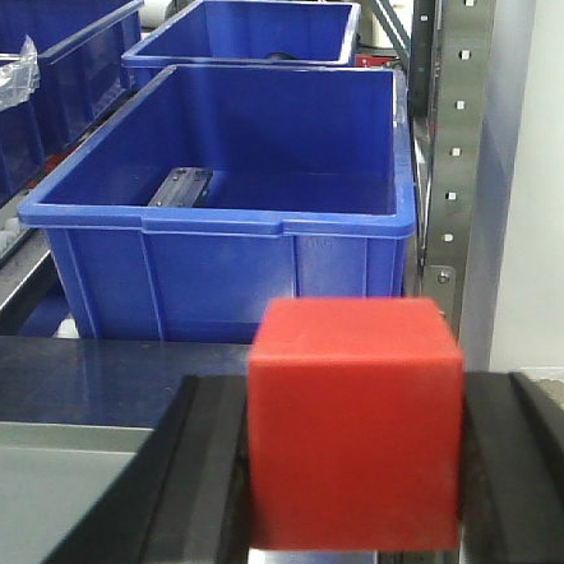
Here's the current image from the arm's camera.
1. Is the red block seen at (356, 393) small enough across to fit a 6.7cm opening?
Yes.
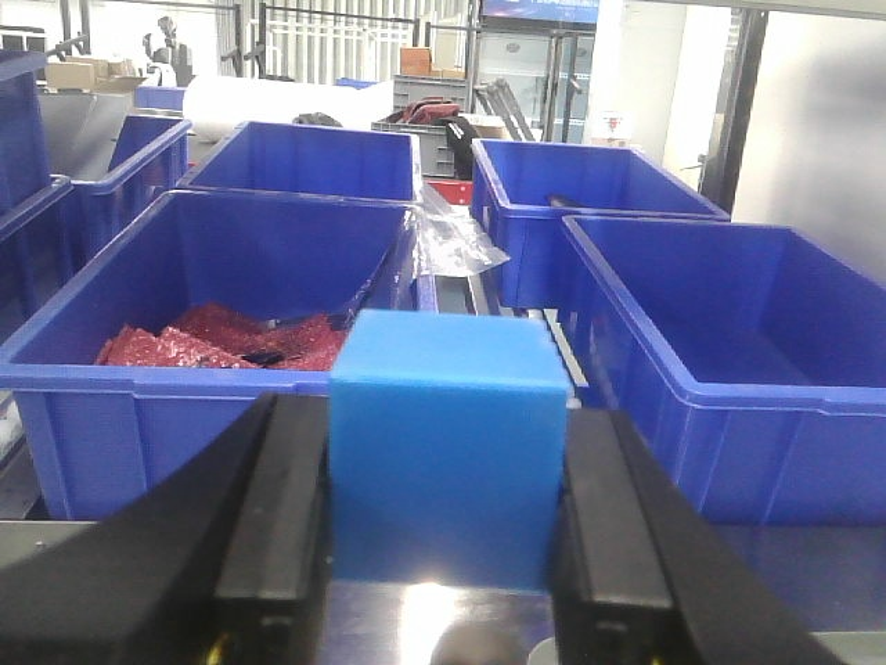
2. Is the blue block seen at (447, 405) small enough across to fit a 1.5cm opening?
No.
